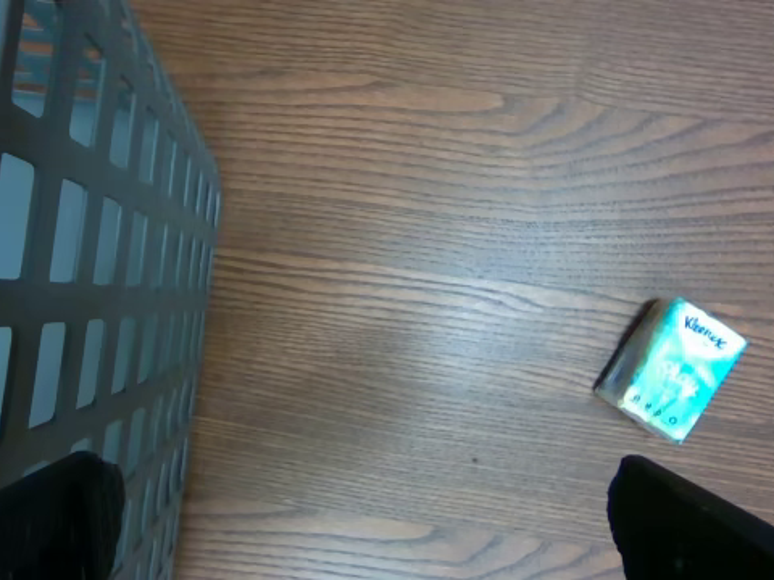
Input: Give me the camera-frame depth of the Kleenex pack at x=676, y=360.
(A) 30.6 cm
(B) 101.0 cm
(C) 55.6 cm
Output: (A)
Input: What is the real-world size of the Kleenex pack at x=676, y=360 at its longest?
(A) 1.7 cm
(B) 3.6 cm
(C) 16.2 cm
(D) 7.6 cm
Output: (D)
